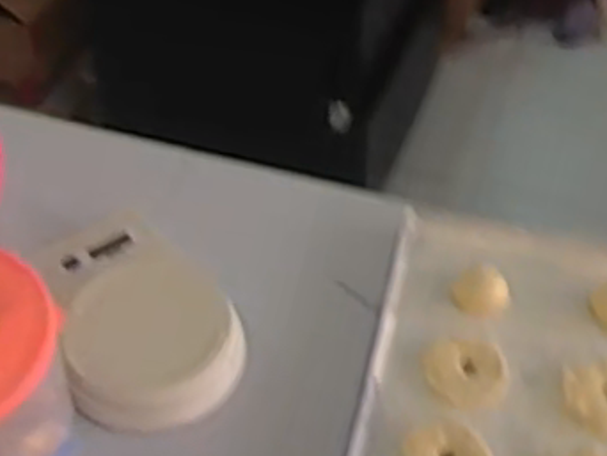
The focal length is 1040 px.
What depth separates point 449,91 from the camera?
224.3 cm

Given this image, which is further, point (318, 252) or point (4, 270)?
point (318, 252)

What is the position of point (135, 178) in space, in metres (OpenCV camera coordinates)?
(-0.142, -0.042, 0.873)

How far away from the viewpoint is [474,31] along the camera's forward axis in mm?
2339

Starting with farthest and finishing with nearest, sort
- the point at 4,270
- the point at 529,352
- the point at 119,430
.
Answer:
the point at 529,352 > the point at 119,430 > the point at 4,270

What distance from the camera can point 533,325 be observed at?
813 millimetres

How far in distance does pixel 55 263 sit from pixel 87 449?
0.167m

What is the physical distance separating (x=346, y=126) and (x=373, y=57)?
0.426 ft

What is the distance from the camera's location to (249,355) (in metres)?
0.787

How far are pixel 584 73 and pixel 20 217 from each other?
1717 millimetres

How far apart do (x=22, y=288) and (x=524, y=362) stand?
373mm

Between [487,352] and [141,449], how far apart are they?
26.3 centimetres

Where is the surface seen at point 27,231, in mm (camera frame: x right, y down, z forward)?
(-215, 3, 796)

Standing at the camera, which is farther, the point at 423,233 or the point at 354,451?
the point at 423,233

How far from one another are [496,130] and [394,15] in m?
0.522

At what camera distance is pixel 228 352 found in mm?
766

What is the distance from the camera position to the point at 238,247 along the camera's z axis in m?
0.863

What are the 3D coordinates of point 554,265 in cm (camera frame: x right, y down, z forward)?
(19.4, 2.9, 84.6)

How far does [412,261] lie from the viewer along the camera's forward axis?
85.0 cm

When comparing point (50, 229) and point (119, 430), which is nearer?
point (119, 430)

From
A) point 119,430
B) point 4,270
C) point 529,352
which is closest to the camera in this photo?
point 4,270

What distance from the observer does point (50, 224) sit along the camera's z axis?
811 mm

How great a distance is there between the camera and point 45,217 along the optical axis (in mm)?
807
